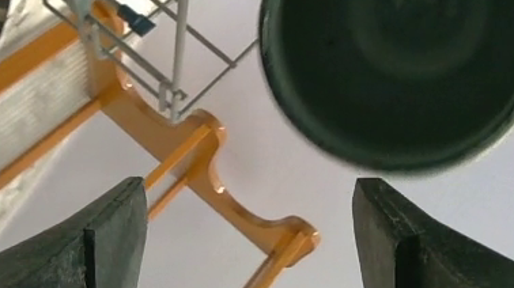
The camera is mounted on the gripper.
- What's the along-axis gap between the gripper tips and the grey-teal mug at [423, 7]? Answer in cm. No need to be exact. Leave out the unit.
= 7
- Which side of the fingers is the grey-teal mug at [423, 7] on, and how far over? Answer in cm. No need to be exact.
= right: 6
